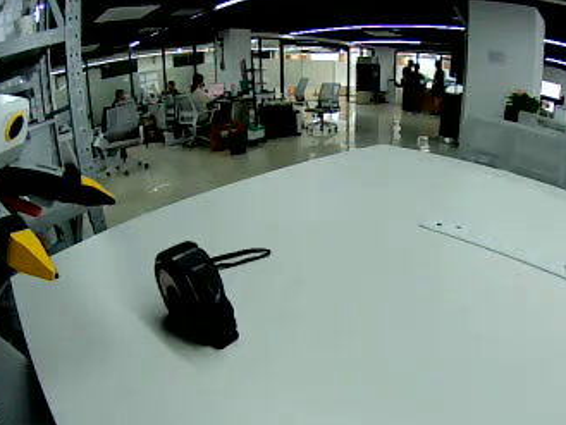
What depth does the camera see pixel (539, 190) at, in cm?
79.9 centimetres.
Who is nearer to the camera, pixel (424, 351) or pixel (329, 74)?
Pixel (424, 351) sits closer.
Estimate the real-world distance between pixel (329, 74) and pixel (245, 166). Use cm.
It's about 302.3 centimetres.
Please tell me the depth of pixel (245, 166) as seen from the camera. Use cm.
It's roughly 402.8 centimetres from the lens.
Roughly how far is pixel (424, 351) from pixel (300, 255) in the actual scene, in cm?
It comes to 23.0 centimetres.
